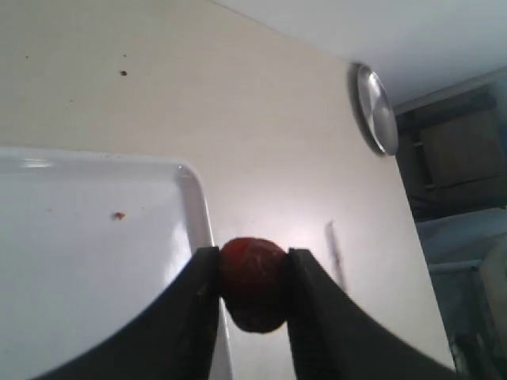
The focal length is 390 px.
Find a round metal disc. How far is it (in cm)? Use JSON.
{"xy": [377, 111], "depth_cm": 85.1}
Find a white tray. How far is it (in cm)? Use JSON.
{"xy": [81, 269], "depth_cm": 25.1}
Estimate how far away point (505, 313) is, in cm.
147.5
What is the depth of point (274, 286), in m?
0.107
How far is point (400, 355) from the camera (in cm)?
6.6
